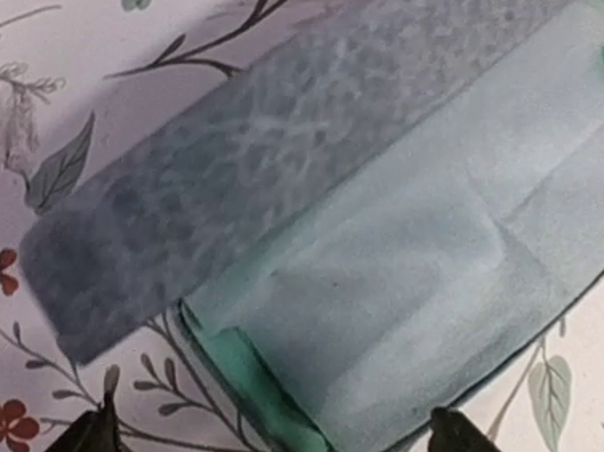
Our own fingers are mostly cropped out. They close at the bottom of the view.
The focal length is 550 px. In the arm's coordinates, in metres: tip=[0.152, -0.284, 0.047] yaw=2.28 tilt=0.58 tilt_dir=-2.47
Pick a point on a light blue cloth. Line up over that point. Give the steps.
Light blue cloth: pixel (475, 229)
Spot straight below the gripper: (269, 392)
Gap right in the image ≈ 0.054 m
Gap up in the image ≈ 0.040 m
Image right, in the arm's axes = (cos(yaw), sin(yaw)) = (cos(2.28), sin(2.28)) = (-0.651, 0.759)
Image up, in the arm's axes = (-sin(yaw), cos(yaw)) = (-0.759, -0.651)
Move = gap right × image right + gap up × image up = 0.054 × (-0.651, 0.759) + 0.040 × (-0.759, -0.651) = (-0.066, 0.015) m
New position = tip + move = (0.152, -0.284) + (-0.066, 0.015) = (0.086, -0.269) m
Length of the move = √((-0.066)² + 0.015²) = 0.068 m
Lined up already (within 0.02 m)? 0.068 ≥ 0.02, so no
